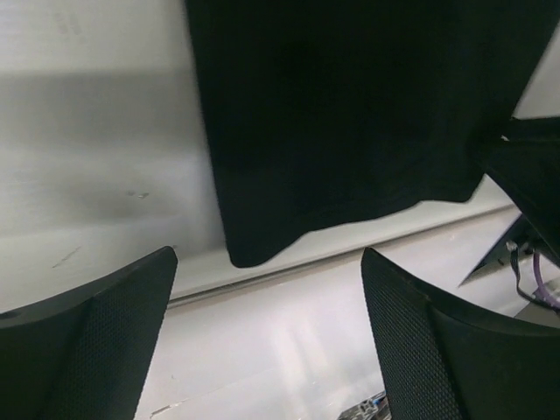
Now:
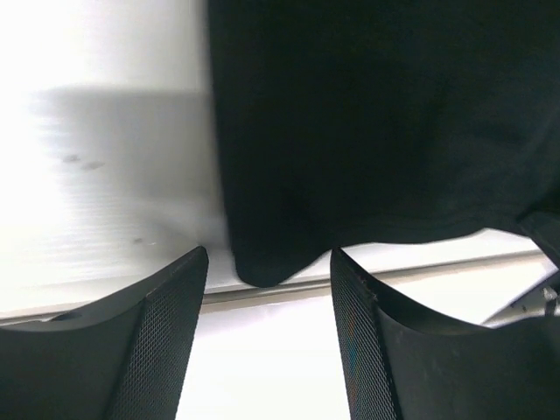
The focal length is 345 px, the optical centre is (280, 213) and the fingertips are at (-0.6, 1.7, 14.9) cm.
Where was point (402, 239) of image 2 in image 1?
[364, 217]
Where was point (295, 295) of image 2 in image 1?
[294, 275]
